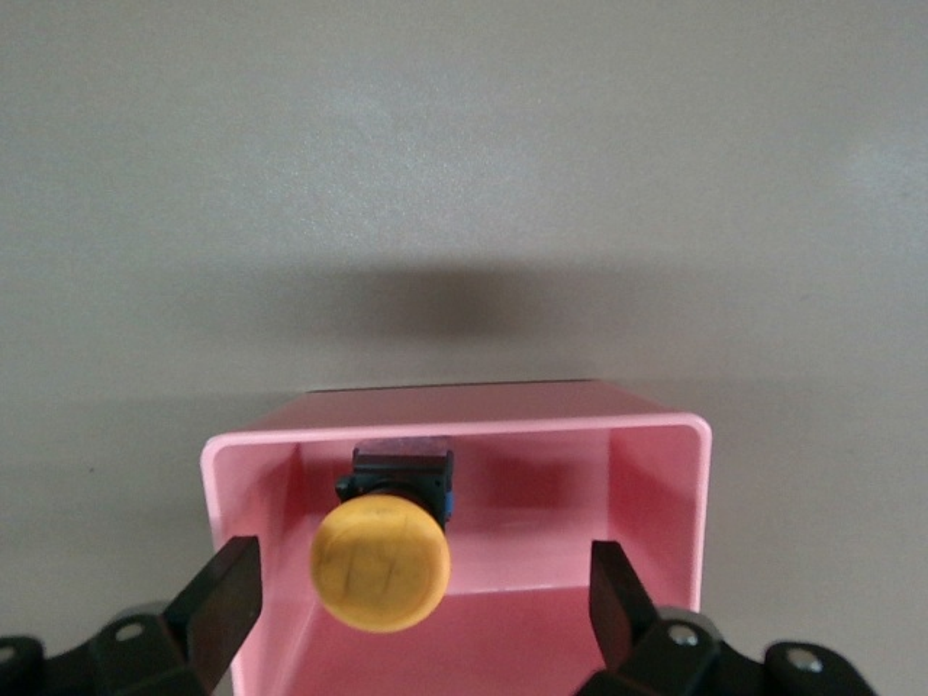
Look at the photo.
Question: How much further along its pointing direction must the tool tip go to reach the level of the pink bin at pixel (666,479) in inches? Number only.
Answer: 0.8

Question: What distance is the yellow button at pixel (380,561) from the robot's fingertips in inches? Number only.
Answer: 0.8

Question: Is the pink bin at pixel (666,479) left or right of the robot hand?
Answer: right

